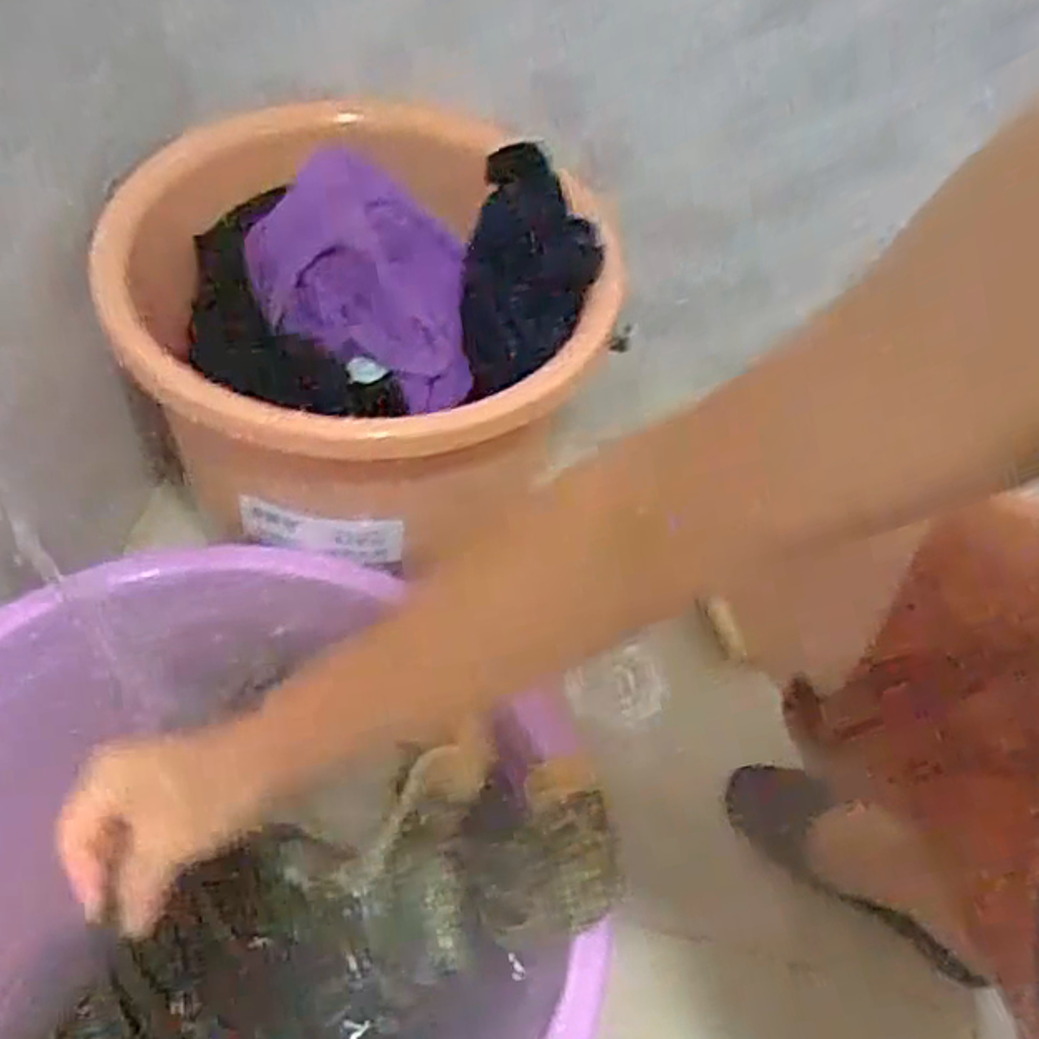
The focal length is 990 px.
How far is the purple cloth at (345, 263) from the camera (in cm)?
66.2
